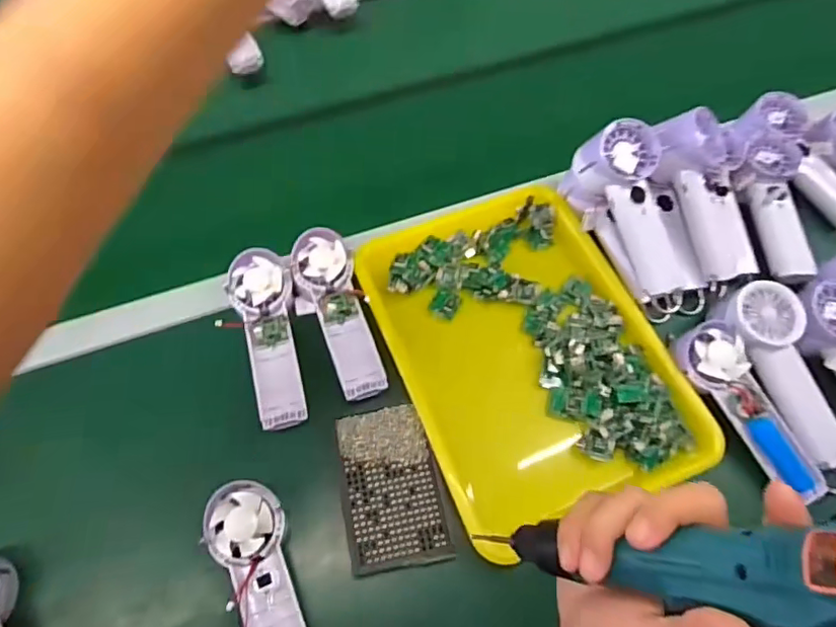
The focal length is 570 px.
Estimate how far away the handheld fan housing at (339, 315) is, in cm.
56.7
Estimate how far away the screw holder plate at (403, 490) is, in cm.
50.7
